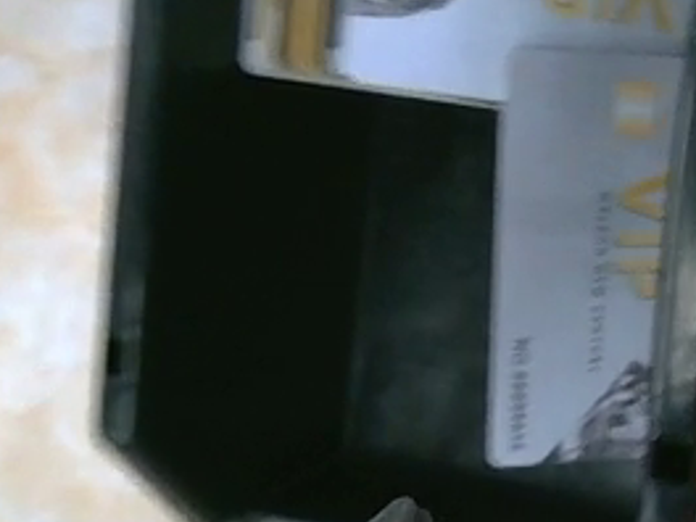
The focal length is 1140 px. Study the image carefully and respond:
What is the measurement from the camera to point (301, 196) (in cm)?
26.7

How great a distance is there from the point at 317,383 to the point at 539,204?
0.271ft

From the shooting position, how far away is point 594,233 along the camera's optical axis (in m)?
0.229

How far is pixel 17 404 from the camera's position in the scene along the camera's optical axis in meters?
0.357

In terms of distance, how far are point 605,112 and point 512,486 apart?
0.314 ft

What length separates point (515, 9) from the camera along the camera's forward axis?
0.221 metres

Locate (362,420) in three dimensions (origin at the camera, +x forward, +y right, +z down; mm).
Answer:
(294, 4, 41)

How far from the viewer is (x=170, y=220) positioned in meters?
0.235

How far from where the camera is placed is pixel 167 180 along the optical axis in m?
0.233

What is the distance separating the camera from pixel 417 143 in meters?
0.287

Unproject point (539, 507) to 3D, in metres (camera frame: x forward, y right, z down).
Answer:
(0.261, 0.044, 0.057)

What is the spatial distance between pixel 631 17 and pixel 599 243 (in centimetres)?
4.5

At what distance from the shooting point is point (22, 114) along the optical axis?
355 millimetres

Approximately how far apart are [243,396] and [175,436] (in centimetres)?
2.1

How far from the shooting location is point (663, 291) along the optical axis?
177 millimetres

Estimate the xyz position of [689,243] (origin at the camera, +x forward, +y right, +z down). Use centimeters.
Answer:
(17.3, 5.3, -0.3)
